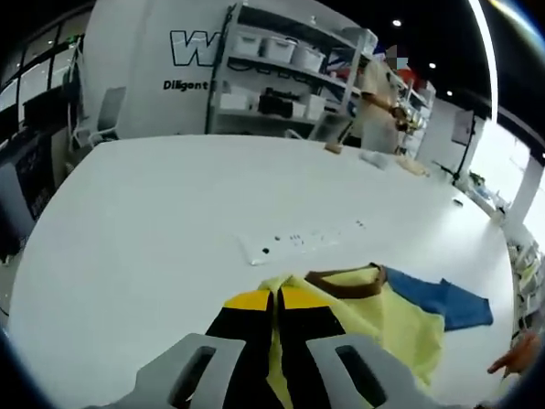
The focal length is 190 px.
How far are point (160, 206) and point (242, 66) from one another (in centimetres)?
229.6

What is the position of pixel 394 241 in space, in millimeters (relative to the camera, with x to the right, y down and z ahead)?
(265, 81, 356)

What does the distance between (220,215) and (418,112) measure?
4.341 metres

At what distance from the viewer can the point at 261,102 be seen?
1.724 metres

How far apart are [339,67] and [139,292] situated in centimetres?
328.3

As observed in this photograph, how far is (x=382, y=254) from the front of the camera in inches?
12.39

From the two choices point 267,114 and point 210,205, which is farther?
point 267,114

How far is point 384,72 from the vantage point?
111.3cm

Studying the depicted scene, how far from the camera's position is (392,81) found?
3.725 feet

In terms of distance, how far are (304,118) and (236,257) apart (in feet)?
6.749

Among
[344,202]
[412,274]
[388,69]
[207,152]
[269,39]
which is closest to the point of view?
[412,274]

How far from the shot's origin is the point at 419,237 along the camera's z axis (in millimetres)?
388

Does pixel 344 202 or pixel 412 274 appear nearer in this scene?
pixel 412 274

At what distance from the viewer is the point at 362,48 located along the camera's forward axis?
5.553 ft

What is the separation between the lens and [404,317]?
19.5 centimetres

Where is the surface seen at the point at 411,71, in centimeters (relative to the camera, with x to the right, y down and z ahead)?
(319.3, -306.5, 280.6)

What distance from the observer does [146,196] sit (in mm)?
324

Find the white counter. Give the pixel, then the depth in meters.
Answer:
(163, 220), 0.286 meters
